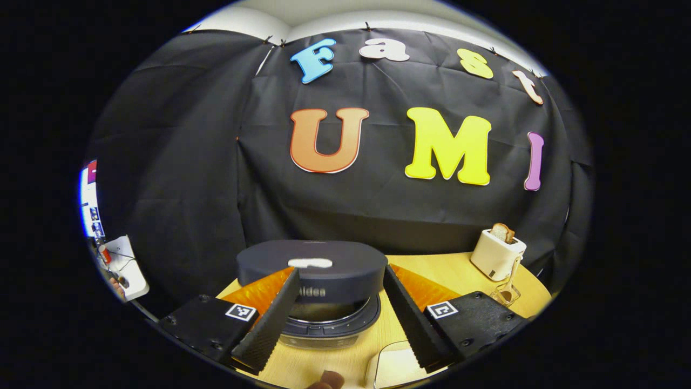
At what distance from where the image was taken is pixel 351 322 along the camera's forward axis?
0.580 ft

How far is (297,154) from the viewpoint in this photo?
0.634 meters

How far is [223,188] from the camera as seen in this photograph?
24.96 inches

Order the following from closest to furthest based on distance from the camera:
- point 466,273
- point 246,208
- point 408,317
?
point 408,317, point 466,273, point 246,208

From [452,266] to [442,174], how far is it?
15.29 inches

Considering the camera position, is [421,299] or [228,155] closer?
[421,299]

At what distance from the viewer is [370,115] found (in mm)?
559

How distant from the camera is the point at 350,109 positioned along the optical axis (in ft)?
1.886

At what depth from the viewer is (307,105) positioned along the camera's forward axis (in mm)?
619

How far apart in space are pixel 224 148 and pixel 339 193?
0.573 meters

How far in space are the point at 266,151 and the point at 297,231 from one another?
412 mm

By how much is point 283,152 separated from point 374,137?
0.365 m

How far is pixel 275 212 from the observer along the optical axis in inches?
28.36

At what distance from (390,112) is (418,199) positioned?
0.367 meters

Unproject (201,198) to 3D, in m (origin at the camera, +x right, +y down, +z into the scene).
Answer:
(-0.613, 0.011, 0.546)

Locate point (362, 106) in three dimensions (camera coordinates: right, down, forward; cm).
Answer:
(6.8, -38.3, 56.2)

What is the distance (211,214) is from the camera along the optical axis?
59.2 cm

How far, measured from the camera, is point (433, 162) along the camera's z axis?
1.702 feet

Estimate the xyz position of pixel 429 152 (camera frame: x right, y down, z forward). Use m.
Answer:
(0.291, -0.168, 0.514)

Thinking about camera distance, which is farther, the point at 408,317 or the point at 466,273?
the point at 466,273

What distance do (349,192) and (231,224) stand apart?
1.907 feet

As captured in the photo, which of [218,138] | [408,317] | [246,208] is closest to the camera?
[408,317]

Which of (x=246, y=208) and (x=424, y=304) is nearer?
(x=424, y=304)
